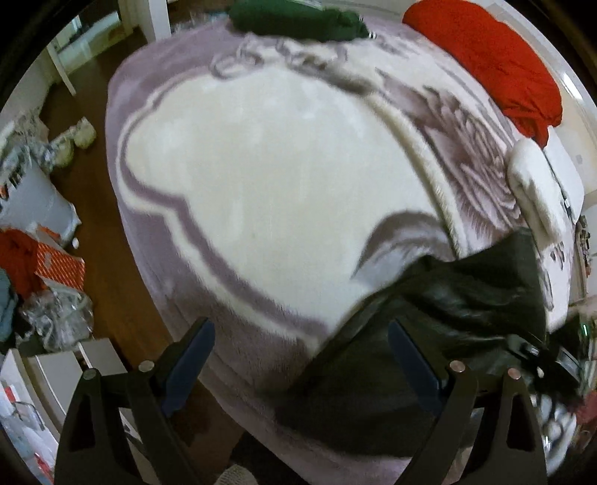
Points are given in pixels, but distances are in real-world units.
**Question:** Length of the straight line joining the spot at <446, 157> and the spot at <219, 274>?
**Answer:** 36.8 centimetres

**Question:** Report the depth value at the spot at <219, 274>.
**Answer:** 21.0 centimetres

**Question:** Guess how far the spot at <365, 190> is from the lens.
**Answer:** 25.4 centimetres

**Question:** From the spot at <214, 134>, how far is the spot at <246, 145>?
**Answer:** 4.6 centimetres

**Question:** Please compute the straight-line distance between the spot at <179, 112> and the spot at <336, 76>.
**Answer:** 24.7 centimetres

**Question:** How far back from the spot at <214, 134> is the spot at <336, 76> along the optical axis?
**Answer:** 4.8 centimetres

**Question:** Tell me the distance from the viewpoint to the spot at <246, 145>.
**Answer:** 24.0 centimetres

